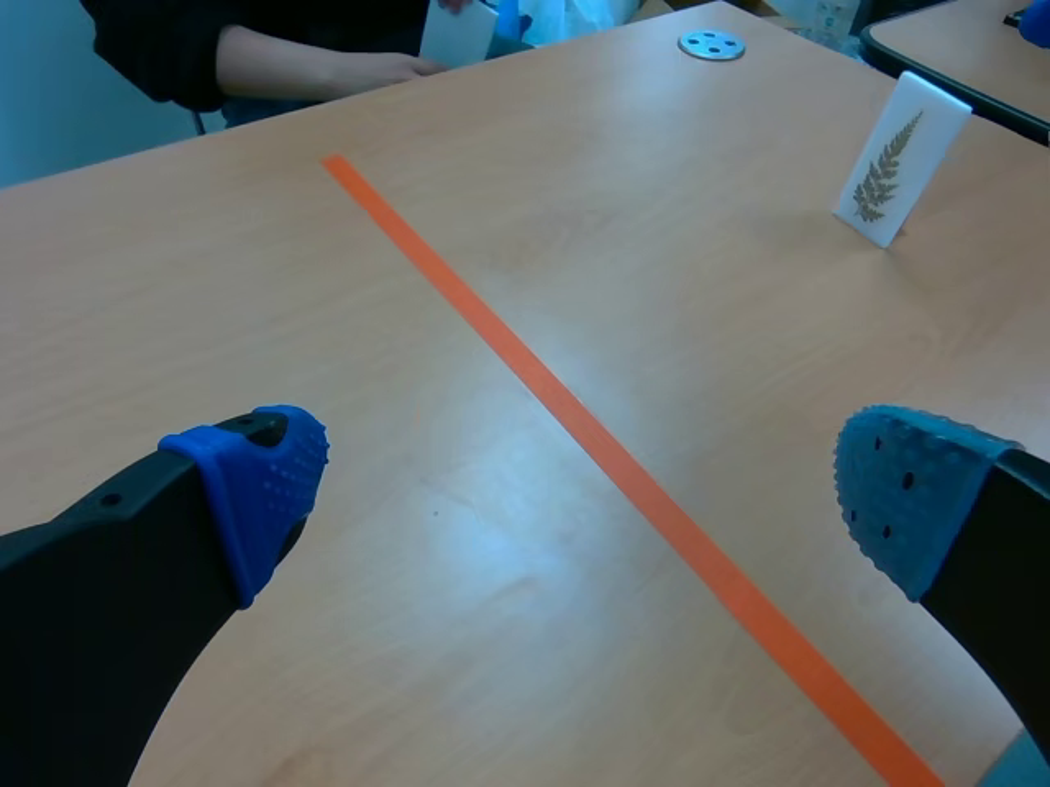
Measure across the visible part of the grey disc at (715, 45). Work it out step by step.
Physical span ≈ 7.6 cm
Edge pixels: (680, 45), (744, 45)
Span in pixels = 744 − 680 = 64 px
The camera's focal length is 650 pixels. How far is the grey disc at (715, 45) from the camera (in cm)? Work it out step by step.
Distance = focal length × physical span ÷ span in pixels = 650 × 7.6 ÷ 64 = 77.2 cm
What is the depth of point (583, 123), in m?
0.617
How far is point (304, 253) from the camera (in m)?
0.476
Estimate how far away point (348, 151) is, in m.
0.566
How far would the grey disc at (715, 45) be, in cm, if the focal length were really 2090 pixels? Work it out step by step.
Distance = focal length × physical span ÷ span in pixels = 2090 × 7.6 ÷ 64 = 248.2 cm
